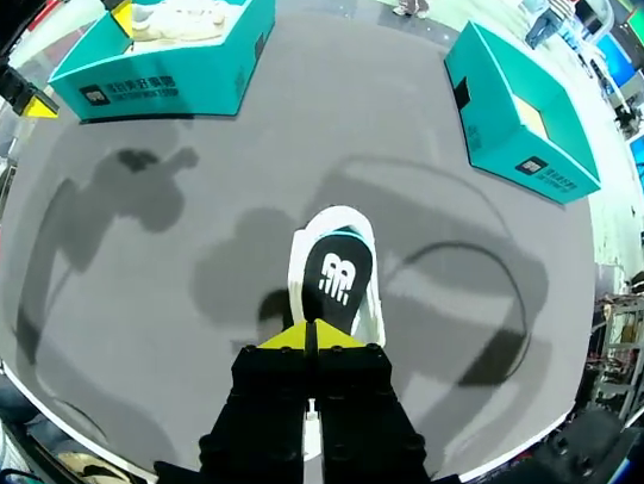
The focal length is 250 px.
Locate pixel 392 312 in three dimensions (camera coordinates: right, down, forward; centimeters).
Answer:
(9.3, 9.4, 31.6)

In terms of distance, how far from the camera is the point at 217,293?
0.289m

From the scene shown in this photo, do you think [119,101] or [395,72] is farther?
[395,72]

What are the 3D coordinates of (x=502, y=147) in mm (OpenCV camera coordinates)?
(284, -142, 299)

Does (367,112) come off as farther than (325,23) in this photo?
No

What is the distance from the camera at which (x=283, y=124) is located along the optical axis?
1.117 ft

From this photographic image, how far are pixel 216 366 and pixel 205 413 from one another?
79 mm

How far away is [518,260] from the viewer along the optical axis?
36.2 cm

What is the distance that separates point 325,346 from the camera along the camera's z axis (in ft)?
0.277

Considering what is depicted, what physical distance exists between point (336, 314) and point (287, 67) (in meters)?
0.401

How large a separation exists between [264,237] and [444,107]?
404 mm

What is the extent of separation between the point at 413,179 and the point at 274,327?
0.283 meters

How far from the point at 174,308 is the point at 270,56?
0.444 m

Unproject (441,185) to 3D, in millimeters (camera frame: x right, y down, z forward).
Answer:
(187, -87, 358)

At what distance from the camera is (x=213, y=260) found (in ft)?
0.970

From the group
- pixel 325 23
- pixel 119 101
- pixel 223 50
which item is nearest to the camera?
pixel 223 50

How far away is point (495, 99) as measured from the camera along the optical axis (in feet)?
0.940

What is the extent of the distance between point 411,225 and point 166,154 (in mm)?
375

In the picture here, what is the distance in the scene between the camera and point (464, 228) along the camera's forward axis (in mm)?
353

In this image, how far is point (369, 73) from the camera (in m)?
0.382

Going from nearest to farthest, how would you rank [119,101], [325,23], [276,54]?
1. [119,101]
2. [276,54]
3. [325,23]

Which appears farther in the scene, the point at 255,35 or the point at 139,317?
the point at 255,35

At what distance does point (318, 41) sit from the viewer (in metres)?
0.386
